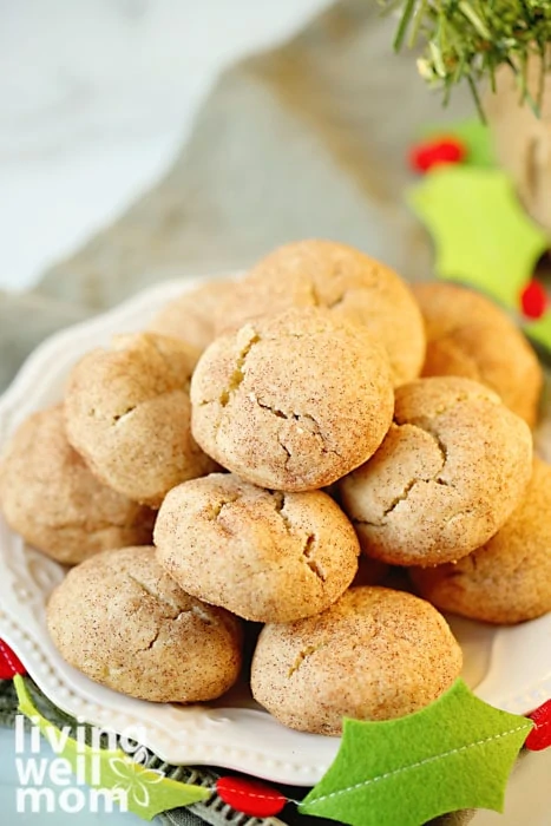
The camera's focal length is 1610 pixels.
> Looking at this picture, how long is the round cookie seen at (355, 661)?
2.2 inches
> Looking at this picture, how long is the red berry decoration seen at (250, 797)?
0.7 inches
